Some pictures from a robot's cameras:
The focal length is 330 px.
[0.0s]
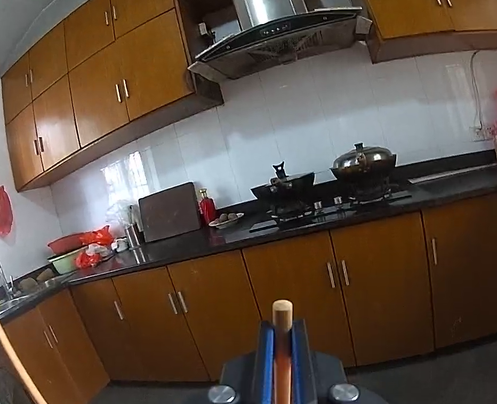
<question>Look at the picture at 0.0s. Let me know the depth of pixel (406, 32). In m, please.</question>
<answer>Roughly 1.21 m</answer>
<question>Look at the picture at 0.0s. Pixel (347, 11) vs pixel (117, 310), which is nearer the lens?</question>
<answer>Pixel (347, 11)</answer>
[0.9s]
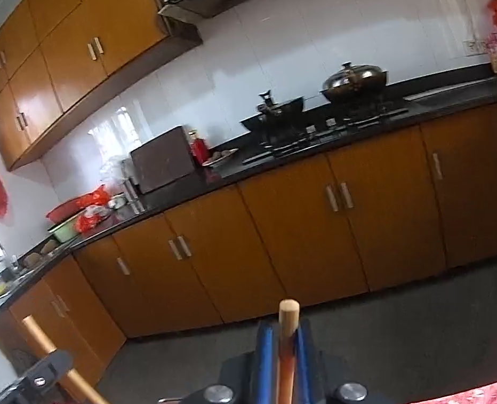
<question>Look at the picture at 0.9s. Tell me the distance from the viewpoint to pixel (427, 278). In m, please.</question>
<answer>Roughly 1.29 m</answer>
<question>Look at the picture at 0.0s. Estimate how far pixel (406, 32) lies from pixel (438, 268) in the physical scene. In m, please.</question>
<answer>Roughly 1.05 m</answer>
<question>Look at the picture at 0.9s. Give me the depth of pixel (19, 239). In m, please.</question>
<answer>Roughly 1.90 m</answer>
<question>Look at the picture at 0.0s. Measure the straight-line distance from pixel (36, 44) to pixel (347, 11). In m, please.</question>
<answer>Roughly 2.04 m</answer>
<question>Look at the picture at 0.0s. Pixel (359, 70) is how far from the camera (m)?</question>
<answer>Roughly 1.64 m</answer>
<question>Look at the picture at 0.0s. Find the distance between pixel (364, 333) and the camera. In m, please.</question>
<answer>Roughly 1.26 m</answer>
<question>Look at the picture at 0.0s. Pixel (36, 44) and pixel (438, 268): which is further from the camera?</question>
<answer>Pixel (36, 44)</answer>
